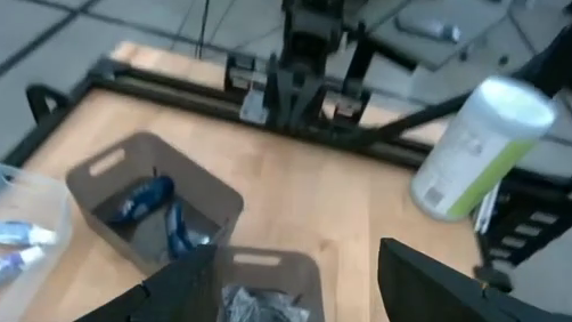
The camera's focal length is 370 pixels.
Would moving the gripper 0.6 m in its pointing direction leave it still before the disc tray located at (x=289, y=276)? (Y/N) N
